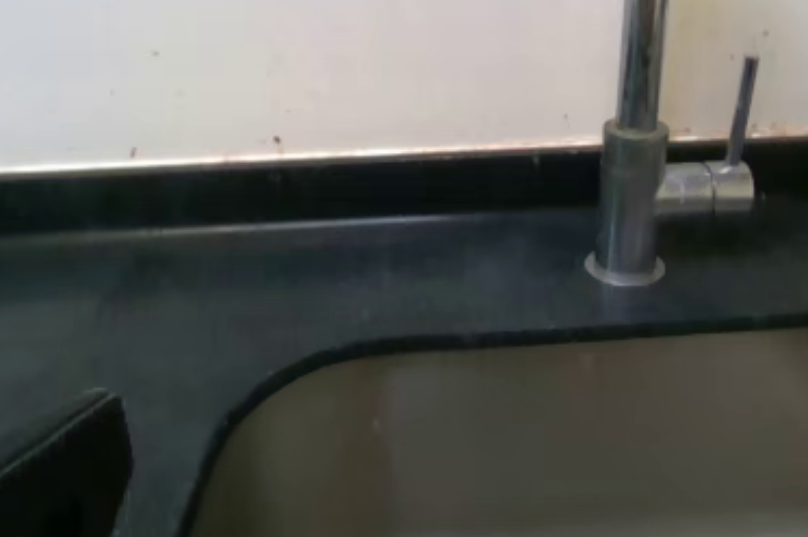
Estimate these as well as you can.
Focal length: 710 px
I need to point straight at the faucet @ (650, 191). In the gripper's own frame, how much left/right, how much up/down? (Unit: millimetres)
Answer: 106 mm right and 132 mm down.
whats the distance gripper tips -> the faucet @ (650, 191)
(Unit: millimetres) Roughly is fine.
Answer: 368 mm.
